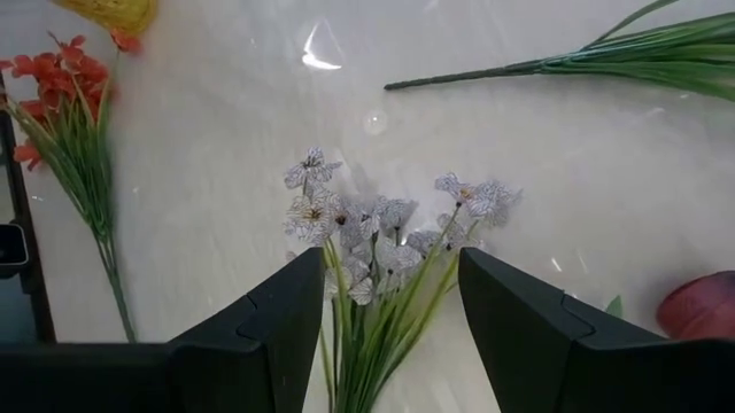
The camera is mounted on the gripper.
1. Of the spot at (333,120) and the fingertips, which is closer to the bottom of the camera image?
the fingertips
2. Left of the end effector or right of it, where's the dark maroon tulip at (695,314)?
right
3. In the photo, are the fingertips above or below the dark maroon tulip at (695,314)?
above
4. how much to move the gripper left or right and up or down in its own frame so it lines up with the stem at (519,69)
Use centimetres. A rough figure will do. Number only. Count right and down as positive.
[9, -5]
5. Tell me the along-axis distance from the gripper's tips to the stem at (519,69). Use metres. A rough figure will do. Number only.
0.17
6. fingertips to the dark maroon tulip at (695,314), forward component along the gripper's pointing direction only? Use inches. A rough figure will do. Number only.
2
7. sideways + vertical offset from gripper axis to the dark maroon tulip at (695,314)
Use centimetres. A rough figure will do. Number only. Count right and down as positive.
[15, 6]
